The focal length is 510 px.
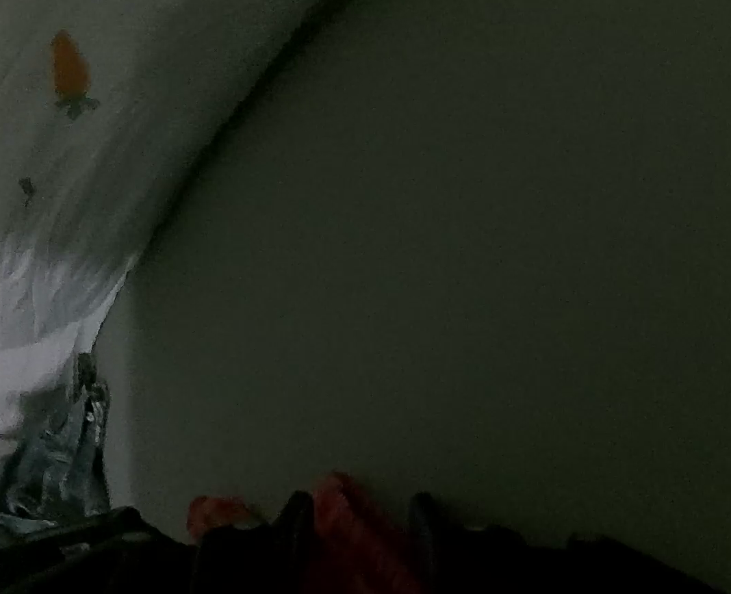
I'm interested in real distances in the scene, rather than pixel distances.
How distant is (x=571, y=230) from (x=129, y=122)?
0.306 metres

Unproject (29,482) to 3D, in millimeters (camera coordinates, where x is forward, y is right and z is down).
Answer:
(477, -401, 203)

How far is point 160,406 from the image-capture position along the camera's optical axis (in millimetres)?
368

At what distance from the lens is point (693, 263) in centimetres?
11.1

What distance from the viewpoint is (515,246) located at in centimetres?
15.7

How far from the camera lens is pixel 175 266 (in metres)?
0.405

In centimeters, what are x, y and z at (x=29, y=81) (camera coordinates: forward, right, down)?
(27.1, -22.6, -15.9)

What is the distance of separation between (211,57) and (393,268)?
0.203 m

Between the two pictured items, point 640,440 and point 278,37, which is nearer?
point 640,440

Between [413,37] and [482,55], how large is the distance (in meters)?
0.054

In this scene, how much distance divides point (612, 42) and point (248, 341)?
227 mm

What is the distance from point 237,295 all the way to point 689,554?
0.266 meters

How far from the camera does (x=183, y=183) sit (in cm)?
41.6

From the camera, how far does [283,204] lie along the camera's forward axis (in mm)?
281

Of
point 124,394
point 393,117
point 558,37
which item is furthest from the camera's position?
point 124,394

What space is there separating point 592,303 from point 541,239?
0.028 metres

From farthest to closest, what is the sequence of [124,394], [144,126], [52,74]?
[124,394], [144,126], [52,74]

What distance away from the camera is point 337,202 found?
24.1cm

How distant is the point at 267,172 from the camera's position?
30.8 cm

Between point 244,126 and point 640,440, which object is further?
point 244,126

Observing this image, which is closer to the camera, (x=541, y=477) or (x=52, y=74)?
(x=541, y=477)

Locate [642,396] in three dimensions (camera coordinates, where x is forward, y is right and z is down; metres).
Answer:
(0.113, 0.070, 0.023)

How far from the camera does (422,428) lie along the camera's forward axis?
16.8cm
